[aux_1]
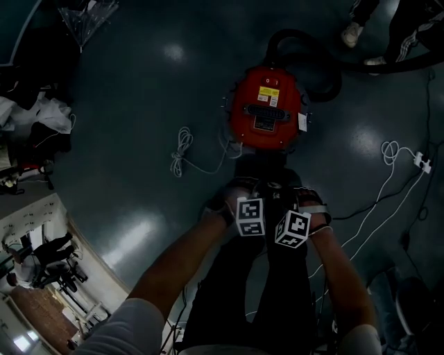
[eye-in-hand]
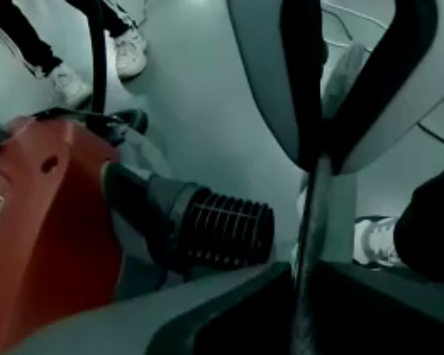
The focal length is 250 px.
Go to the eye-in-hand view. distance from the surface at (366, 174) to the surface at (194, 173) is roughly 43 centimeters
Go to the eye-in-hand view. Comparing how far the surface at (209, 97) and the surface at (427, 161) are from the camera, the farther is the surface at (209, 97).
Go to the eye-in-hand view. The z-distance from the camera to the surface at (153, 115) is 80 centimeters.
